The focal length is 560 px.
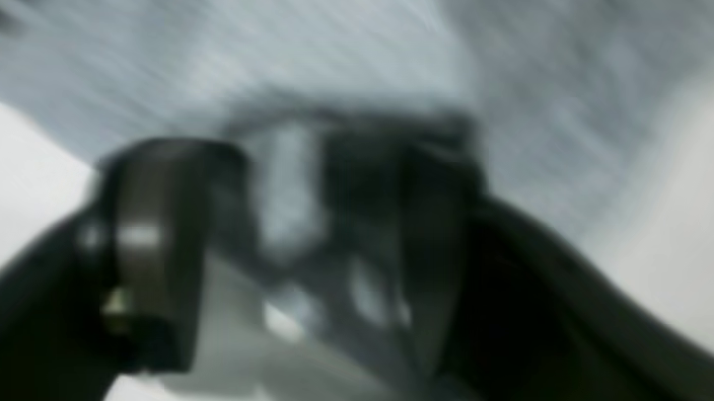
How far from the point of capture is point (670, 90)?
5.74 inches

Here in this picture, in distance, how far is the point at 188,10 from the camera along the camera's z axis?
0.14 meters

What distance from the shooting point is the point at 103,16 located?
5.38 inches

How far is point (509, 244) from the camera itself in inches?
3.36

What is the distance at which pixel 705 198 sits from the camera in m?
0.15

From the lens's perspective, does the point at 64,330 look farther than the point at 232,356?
No

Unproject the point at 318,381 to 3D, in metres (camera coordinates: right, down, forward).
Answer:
(-0.011, 0.052, 0.159)

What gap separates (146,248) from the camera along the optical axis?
0.08 meters

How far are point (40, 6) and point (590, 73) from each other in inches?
5.50

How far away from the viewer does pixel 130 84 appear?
0.460ft

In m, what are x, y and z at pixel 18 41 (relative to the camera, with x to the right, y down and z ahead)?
(-0.089, -0.042, 0.137)

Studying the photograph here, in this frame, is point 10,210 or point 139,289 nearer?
point 139,289

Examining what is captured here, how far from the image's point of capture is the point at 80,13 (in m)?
0.14

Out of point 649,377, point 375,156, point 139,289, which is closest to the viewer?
point 649,377

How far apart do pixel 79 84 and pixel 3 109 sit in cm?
2.3

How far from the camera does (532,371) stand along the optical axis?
8.0cm

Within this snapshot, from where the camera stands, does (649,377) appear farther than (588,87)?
No

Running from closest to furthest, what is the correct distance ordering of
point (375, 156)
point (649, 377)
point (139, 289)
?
point (649, 377) → point (139, 289) → point (375, 156)

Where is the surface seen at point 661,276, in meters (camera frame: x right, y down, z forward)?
(0.081, 0.021, 0.159)

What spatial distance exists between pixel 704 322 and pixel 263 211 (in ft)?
0.41

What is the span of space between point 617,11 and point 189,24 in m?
0.10

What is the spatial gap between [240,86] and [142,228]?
0.06m

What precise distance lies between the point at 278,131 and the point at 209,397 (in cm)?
8.4
